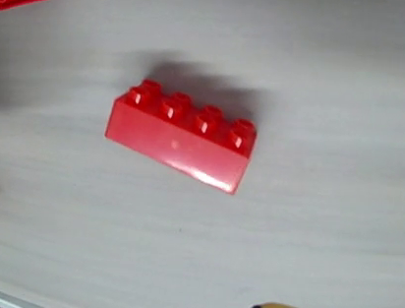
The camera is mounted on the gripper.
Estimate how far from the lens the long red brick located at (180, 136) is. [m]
0.17
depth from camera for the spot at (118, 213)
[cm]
23
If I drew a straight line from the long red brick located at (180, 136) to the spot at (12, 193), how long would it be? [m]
0.14
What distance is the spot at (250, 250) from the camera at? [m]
0.22
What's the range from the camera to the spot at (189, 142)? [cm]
17
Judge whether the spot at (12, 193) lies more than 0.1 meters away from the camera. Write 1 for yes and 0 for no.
1
